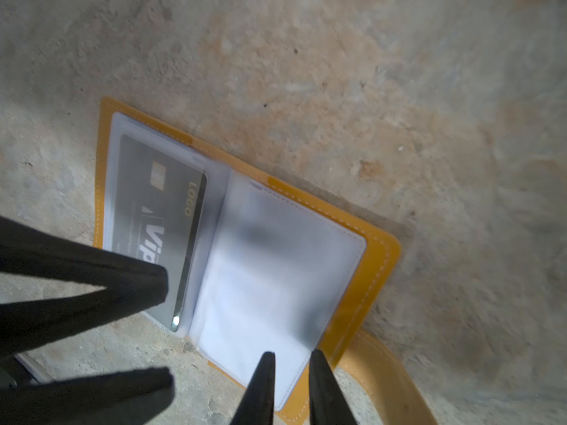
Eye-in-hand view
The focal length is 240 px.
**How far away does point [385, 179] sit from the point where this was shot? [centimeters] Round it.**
9 cm

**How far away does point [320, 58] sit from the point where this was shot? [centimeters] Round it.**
9 cm

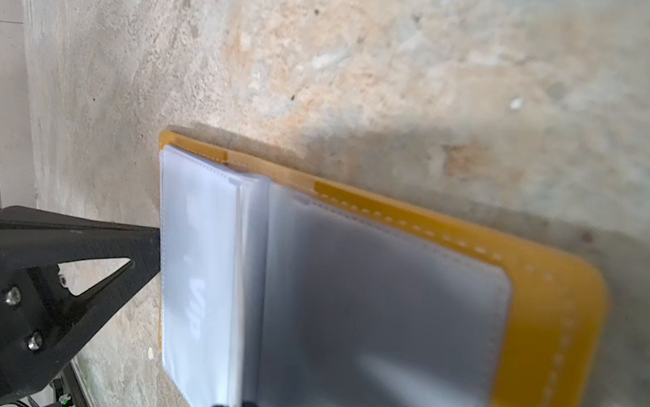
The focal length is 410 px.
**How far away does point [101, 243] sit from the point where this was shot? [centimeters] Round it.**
15 cm

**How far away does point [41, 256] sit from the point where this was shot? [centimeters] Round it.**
14 cm

